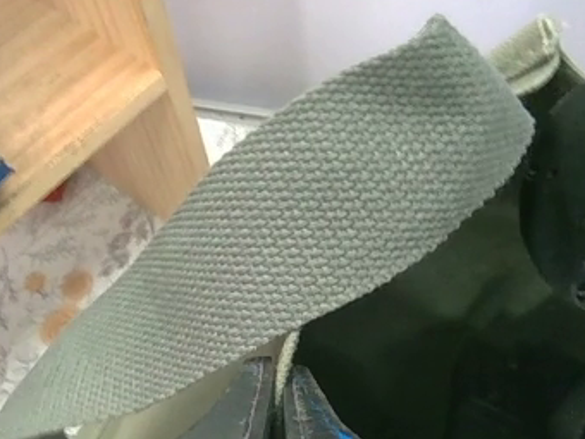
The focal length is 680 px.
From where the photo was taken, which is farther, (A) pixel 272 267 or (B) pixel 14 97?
(B) pixel 14 97

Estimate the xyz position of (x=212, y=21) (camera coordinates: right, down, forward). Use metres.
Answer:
(-0.075, -0.182, 0.651)

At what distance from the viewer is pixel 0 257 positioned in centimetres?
59.9

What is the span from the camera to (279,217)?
0.447 ft

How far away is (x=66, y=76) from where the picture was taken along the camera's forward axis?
40.7cm

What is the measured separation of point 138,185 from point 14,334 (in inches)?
6.43

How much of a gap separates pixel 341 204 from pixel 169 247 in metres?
0.04

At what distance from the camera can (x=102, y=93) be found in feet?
1.30

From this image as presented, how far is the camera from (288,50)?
654 millimetres

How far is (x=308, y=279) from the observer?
0.433 feet

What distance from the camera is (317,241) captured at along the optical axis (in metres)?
0.13

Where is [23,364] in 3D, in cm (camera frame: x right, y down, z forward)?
(-22.0, 11.8, 53.7)

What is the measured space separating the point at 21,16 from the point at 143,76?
0.11m

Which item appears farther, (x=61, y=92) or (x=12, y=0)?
(x=12, y=0)

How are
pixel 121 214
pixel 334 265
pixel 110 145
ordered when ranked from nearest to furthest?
pixel 334 265
pixel 110 145
pixel 121 214

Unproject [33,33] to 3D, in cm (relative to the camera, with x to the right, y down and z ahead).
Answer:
(-16.1, -11.5, 43.2)

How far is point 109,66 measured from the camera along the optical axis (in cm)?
40.9

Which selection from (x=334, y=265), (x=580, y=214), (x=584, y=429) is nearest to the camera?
(x=334, y=265)

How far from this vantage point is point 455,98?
136 millimetres

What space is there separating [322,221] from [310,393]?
0.04m

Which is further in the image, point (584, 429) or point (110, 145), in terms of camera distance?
point (110, 145)

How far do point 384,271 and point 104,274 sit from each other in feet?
1.59
